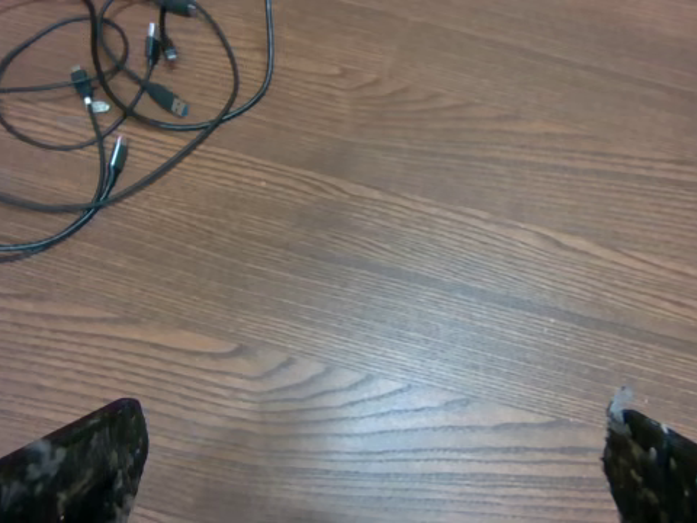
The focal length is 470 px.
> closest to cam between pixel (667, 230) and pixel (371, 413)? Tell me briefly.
Pixel (371, 413) is nearer.
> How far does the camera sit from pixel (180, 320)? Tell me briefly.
It's roughly 37.0 cm from the lens.
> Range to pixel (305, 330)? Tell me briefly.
I'd estimate 37.3 cm.
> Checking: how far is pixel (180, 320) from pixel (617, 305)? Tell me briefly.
Looks like 36.4 cm.
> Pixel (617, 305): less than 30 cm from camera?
no
